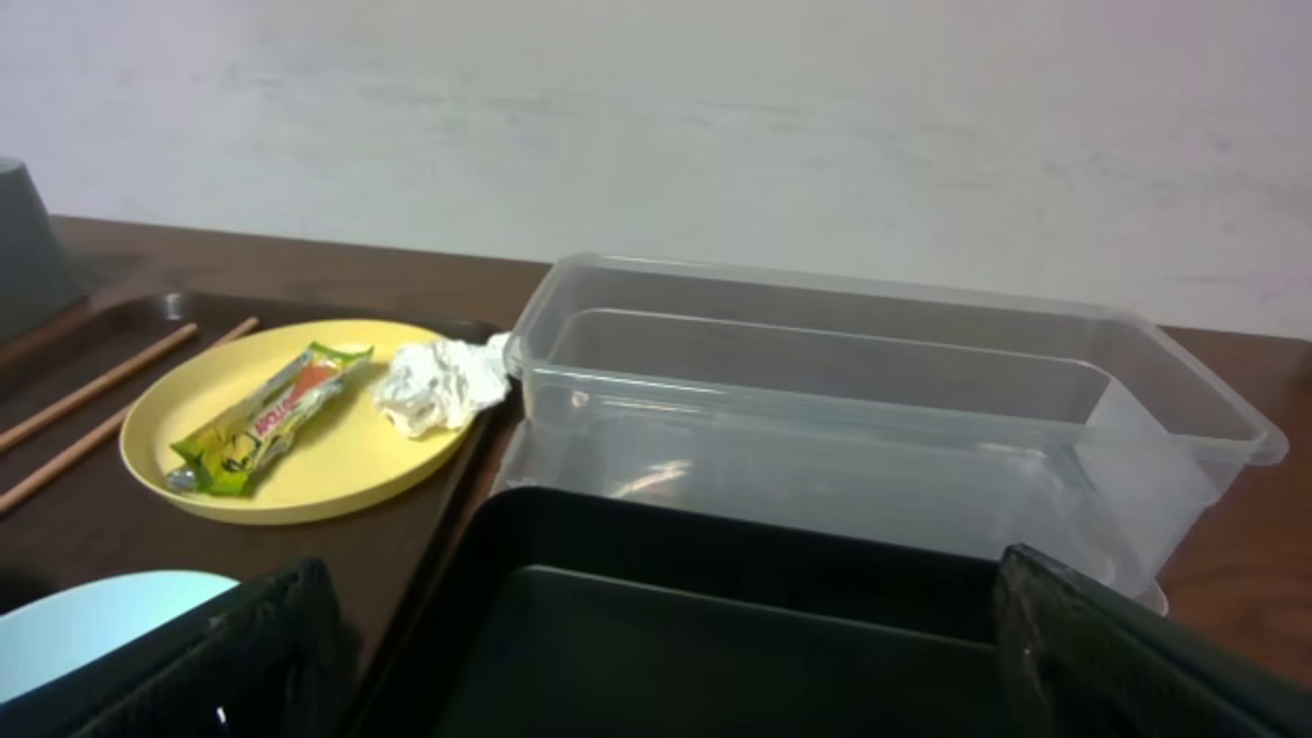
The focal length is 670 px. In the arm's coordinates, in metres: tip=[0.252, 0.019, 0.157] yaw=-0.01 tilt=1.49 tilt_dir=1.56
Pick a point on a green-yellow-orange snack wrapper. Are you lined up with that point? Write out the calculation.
Green-yellow-orange snack wrapper: pixel (269, 417)
Going straight down, the gripper lands: below the image
Offset right in the image ≈ -0.203 m
Offset up in the image ≈ 0.233 m
Image right, in the arm's axes = (cos(yaw), sin(yaw)) = (cos(-0.01), sin(-0.01)) = (1.000, -0.010)
Image up, in the arm's axes = (-sin(yaw), cos(yaw)) = (0.010, 1.000)
Move = offset right × image right + offset up × image up = -0.203 × (1.000, -0.010) + 0.233 × (0.010, 1.000) = (-0.201, 0.235) m
New position = tip + move = (0.252, 0.019) + (-0.201, 0.235) = (0.051, 0.254) m
Distance to move = √((-0.201)² + 0.235²) = 0.309 m
Lined up (within 0.02 m)? 0.309 ≥ 0.02, so no
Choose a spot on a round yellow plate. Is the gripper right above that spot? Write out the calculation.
Round yellow plate: pixel (353, 466)
Going straight down, the gripper lands: below the image
Offset right in the image ≈ -0.153 m
Offset up in the image ≈ 0.214 m
Image right, in the arm's axes = (cos(yaw), sin(yaw)) = (cos(-0.01), sin(-0.01)) = (1.000, -0.010)
Image up, in the arm's axes = (-sin(yaw), cos(yaw)) = (0.010, 1.000)
Move = offset right × image right + offset up × image up = -0.153 × (1.000, -0.010) + 0.214 × (0.010, 1.000) = (-0.151, 0.216) m
New position = tip + move = (0.252, 0.019) + (-0.151, 0.216) = (0.101, 0.235) m
Distance to move = √((-0.151)² + 0.216²) = 0.264 m
Lined up (within 0.02 m)? 0.264 ≥ 0.02, so no
